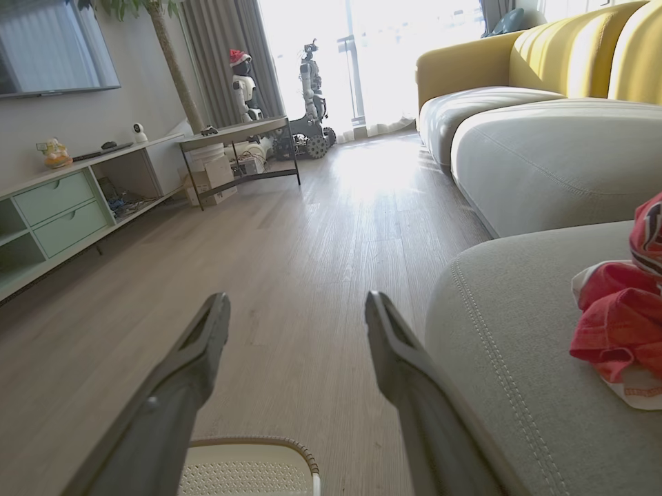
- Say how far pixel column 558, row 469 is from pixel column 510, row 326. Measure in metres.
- 0.141 metres
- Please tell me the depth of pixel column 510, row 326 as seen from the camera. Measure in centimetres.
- 36.2 centimetres
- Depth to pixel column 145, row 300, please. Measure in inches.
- 50.0 inches
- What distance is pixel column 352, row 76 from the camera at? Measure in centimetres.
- 357.2 centimetres
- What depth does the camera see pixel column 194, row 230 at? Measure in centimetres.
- 193.1 centimetres
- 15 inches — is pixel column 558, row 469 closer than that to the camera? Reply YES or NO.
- YES
